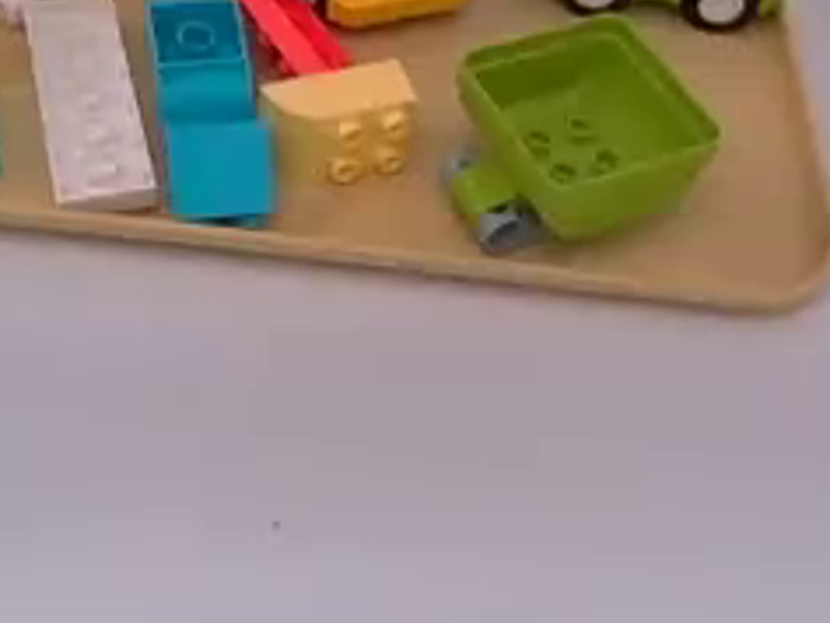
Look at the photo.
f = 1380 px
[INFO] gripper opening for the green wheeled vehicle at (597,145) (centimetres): 8.1
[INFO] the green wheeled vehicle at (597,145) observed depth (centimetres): 45.2
